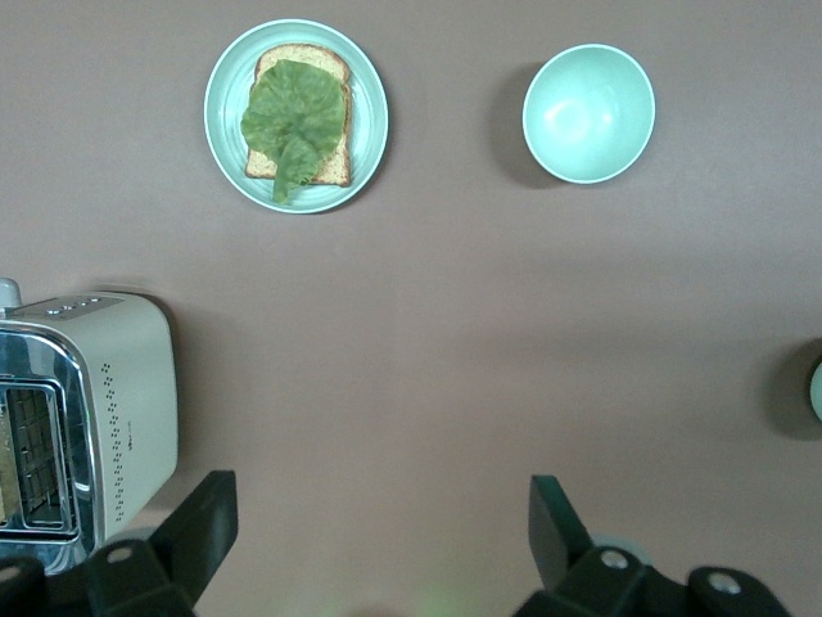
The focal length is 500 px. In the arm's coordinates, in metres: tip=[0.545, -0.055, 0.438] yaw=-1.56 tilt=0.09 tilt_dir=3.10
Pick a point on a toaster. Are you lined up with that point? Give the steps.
Toaster: pixel (86, 359)
Where the gripper would land: (408, 302)
Error right in the image ≈ -0.288 m
Error up in the image ≈ -0.022 m
Image right, in the arm's axes = (cos(yaw), sin(yaw)) = (cos(-1.56), sin(-1.56)) = (0.011, -1.000)
Image up, in the arm's axes = (-sin(yaw), cos(yaw)) = (1.000, 0.011)
Move = error right · image right + error up · image up = -0.288 · (0.011, -1.000) + (-0.022) · (1.000, 0.011) = (-0.025, 0.288) m
Goal = tip + move = (0.545, -0.055) + (-0.025, 0.288) = (0.520, 0.233) m
Length of the move = √((-0.025)² + 0.288²) = 0.289 m
Lined up (within 0.02 m)? 0.289 ≥ 0.02, so no
